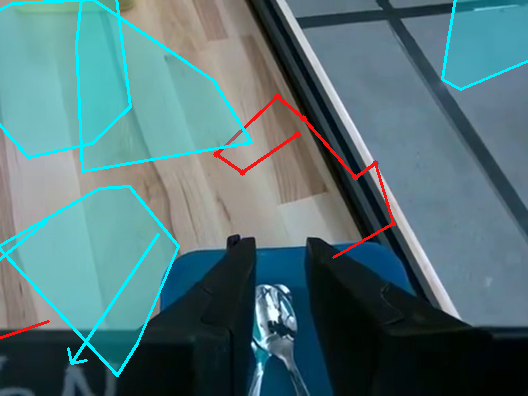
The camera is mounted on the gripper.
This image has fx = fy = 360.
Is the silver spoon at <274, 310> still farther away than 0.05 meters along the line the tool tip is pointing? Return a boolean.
True
